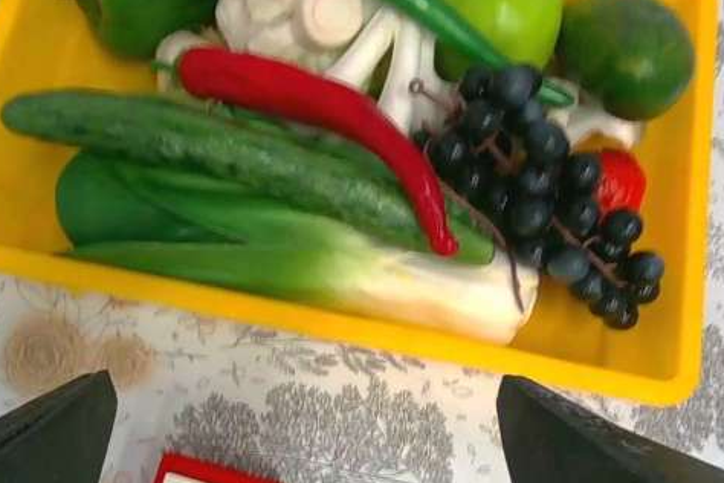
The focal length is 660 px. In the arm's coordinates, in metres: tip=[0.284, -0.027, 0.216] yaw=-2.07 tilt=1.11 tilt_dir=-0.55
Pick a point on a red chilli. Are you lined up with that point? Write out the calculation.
Red chilli: at (240, 78)
Spot straight below the gripper: (265, 431)
Error right in the picture ~ -0.019 m
Error up in the picture ~ 0.155 m
Picture right, in the arm's axes = (cos(yaw), sin(yaw)) = (cos(-2.07), sin(-2.07)) = (-0.479, -0.878)
Picture up, in the arm's axes = (-sin(yaw), cos(yaw)) = (0.878, -0.479)
Move = error right * picture right + error up * picture up = -0.019 * (-0.479, -0.878) + 0.155 * (0.878, -0.479) = (0.145, -0.058) m
New position = tip + move = (0.284, -0.027) + (0.145, -0.058) = (0.429, -0.085) m
Distance to move = sqrt(0.145**2 + (-0.058)**2) = 0.156 m
Lined up (within 0.02 m)? 0.156 >= 0.02, so no
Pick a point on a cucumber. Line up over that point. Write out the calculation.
Cucumber: at (145, 130)
Spot straight below the gripper: (265, 431)
Error right in the picture ~ -0.058 m
Error up in the picture ~ 0.119 m
Picture right, in the arm's axes = (cos(yaw), sin(yaw)) = (cos(-2.07), sin(-2.07)) = (-0.479, -0.878)
Picture up, in the arm's axes = (-sin(yaw), cos(yaw)) = (0.878, -0.479)
Move = error right * picture right + error up * picture up = -0.058 * (-0.479, -0.878) + 0.119 * (0.878, -0.479) = (0.132, -0.006) m
New position = tip + move = (0.284, -0.027) + (0.132, -0.006) = (0.416, -0.033) m
Distance to move = sqrt(0.132**2 + (-0.006)**2) = 0.132 m
Lined up already (within 0.02 m)? 0.132 >= 0.02, so no
